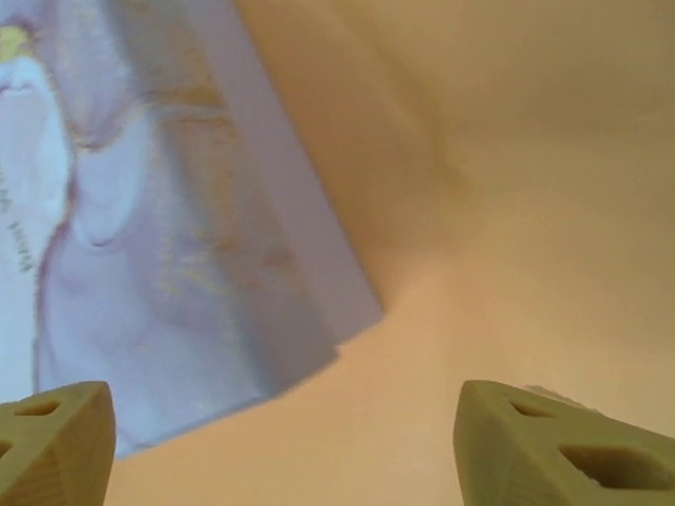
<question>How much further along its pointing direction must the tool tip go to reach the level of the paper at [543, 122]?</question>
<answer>around 0.073 m</answer>
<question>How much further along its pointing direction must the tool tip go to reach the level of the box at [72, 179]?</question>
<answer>around 0.060 m</answer>
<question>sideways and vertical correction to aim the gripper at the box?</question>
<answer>0.054 m left / 0.014 m up</answer>
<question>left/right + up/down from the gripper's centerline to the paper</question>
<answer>0.067 m right / 0.026 m up</answer>
